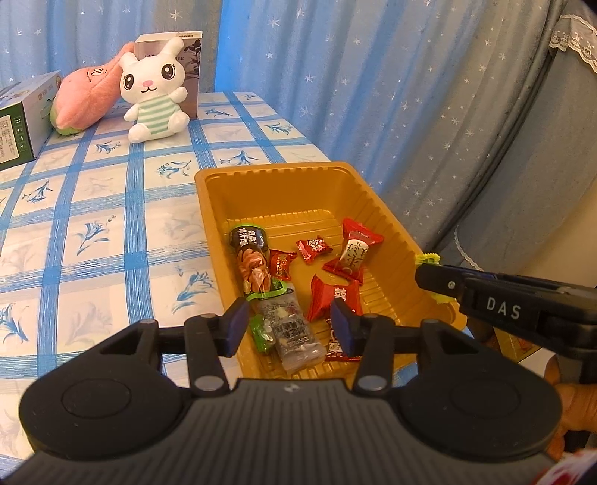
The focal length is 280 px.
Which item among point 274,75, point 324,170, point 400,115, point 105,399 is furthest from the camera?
point 400,115

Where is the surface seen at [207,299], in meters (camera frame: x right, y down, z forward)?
(-0.087, 0.066, 0.275)

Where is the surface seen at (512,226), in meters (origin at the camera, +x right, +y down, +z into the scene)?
(0.876, -0.037, 0.846)

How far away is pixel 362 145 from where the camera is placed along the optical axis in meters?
0.956

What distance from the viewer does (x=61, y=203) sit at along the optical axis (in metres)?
0.307

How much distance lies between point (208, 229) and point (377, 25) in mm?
727

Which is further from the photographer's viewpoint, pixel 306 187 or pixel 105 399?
pixel 306 187

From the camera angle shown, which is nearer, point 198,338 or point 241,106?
point 198,338

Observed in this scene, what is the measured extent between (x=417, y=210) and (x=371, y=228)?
101.7 cm

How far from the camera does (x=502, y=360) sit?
2.21 inches

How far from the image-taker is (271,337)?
219 mm

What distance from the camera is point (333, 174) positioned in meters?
0.382

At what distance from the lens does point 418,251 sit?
28.6 centimetres

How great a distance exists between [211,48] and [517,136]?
1124mm

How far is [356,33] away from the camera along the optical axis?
1.978 ft

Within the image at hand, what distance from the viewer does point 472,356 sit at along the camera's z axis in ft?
0.204

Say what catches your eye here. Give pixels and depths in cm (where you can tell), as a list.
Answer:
- dark red wrapper [338,347]
- orange tray [269,170]: 34.2 cm
- white bunny toy [155,93]: 39.7 cm
- pink plush [88,97]: 39.2 cm
- clear wrapper [295,332]

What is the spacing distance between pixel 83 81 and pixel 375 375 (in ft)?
2.144
